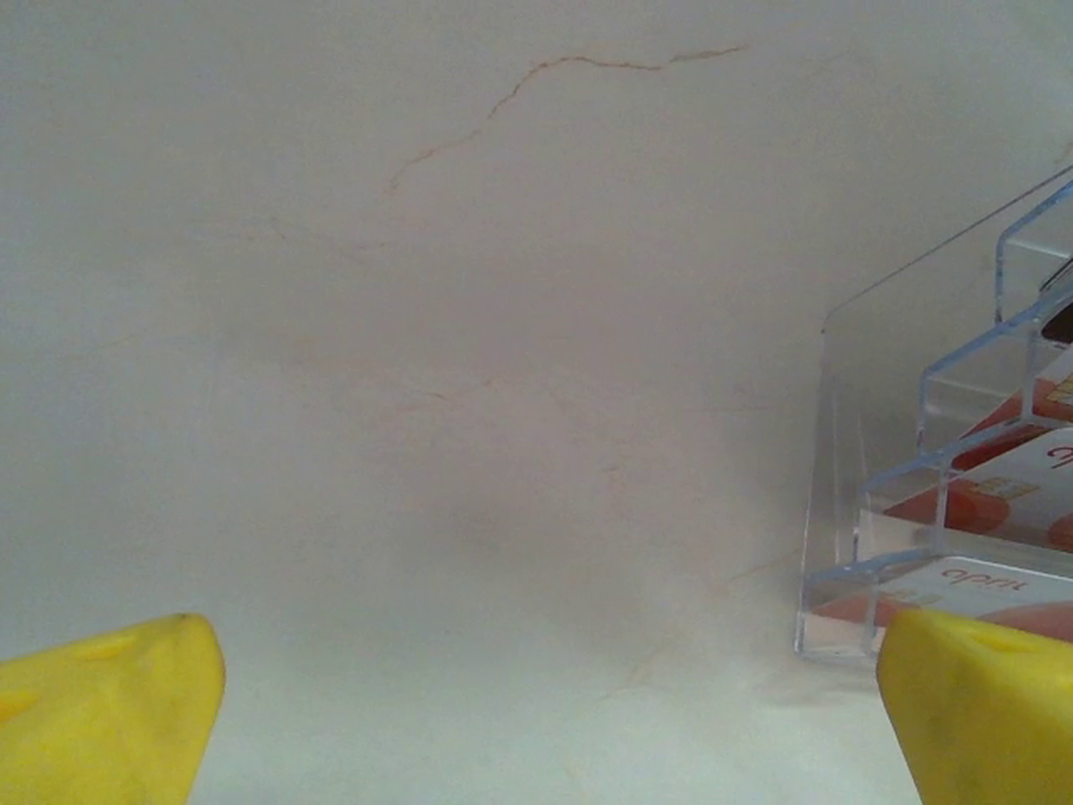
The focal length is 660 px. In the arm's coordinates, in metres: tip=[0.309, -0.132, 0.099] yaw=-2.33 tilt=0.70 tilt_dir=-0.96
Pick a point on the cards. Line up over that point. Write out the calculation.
Cards: pixel (1008, 487)
Going straight down, the gripper lands at: (497, 606)
Offset right in the image ≈ 0.109 m
Offset up in the image ≈ 0.026 m
Image right, in the arm's axes = (cos(yaw), sin(yaw)) = (cos(-2.33), sin(-2.33)) = (-0.688, -0.725)
Image up, in the arm's axes = (-sin(yaw), cos(yaw)) = (0.725, -0.688)
Move = offset right × image right + offset up × image up = 0.109 × (-0.688, -0.725) + 0.026 × (0.725, -0.688) = (-0.056, -0.097) m
Goal = tip + move = (0.309, -0.132) + (-0.056, -0.097) = (0.253, -0.229) m
Length of the move = √((-0.056)² + (-0.097)²) = 0.112 m
Already lined up (within 0.02 m)? 0.112 ≥ 0.02, so no
